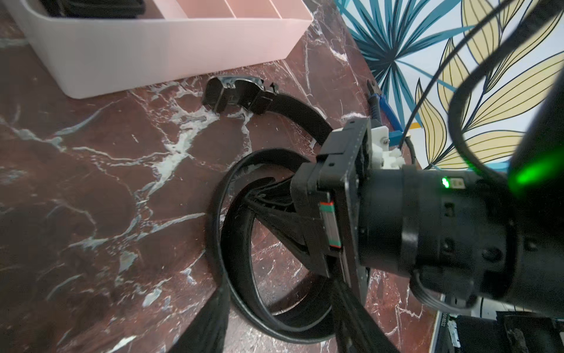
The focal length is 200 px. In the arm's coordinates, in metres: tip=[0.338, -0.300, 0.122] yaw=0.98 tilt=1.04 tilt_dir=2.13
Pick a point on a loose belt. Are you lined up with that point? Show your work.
Loose belt: at (233, 244)
Going straight down, the gripper lands at: (213, 281)
Error right in the image ≈ 0.008 m
Error up in the image ≈ 0.027 m
Image right, in the arm's axes = (cos(yaw), sin(yaw)) = (cos(0.98), sin(0.98)) = (0.557, 0.830)
Image up, in the arm's axes = (-sin(yaw), cos(yaw)) = (-0.830, 0.557)
Move = error right · image right + error up · image up = 0.008 · (0.557, 0.830) + 0.027 · (-0.830, 0.557) = (-0.018, 0.022) m
New position = tip + move = (0.338, -0.300) + (-0.018, 0.022) = (0.320, -0.278) m
Length of the move = √((-0.018)² + 0.022²) = 0.028 m
Lined up (within 0.02 m)? 0.028 ≥ 0.02, so no
